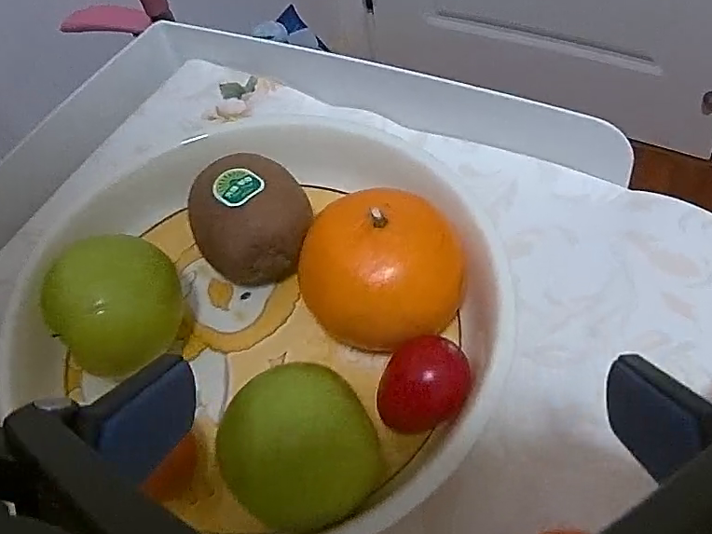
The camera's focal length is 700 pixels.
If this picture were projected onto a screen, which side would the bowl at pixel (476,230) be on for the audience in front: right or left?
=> Right
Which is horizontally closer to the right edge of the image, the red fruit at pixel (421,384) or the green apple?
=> The red fruit
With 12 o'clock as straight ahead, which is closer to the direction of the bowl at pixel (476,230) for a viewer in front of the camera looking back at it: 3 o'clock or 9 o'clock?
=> 9 o'clock
